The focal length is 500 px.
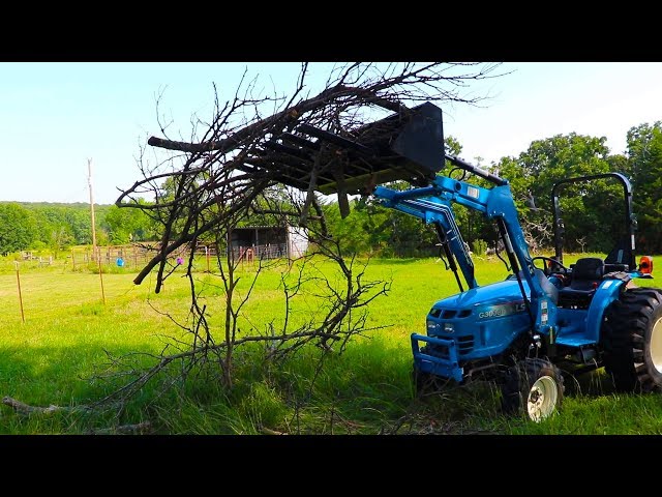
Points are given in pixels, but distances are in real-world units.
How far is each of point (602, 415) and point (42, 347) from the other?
8100 millimetres

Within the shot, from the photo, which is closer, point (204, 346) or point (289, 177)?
point (289, 177)

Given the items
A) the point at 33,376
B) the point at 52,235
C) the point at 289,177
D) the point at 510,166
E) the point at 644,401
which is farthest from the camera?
the point at 52,235

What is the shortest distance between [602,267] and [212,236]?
409 centimetres

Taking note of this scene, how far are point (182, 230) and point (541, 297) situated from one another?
10.6 ft

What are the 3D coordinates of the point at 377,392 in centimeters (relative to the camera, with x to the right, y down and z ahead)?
(46, 145, 505)

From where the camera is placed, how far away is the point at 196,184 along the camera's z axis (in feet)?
11.9

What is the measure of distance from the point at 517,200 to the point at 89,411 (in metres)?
24.2

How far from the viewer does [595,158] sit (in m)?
30.5

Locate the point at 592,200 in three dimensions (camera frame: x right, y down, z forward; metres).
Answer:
(13.55, -2.49, 25.97)

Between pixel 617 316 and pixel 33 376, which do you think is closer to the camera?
pixel 617 316

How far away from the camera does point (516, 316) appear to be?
474 cm

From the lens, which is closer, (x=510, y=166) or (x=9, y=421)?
(x=9, y=421)

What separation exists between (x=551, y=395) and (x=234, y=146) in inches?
135

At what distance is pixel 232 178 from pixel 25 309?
1287 cm

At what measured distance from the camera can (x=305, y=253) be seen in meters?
4.78

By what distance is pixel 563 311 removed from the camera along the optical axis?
5344mm

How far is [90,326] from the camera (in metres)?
10.2

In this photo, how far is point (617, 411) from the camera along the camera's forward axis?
14.4 feet

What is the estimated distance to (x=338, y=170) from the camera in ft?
11.9

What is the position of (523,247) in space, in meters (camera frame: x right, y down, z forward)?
(1.77, 0.00, 4.58)

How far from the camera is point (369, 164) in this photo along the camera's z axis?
11.8 feet

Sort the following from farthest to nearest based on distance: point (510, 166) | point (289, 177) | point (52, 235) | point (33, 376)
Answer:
1. point (52, 235)
2. point (510, 166)
3. point (33, 376)
4. point (289, 177)
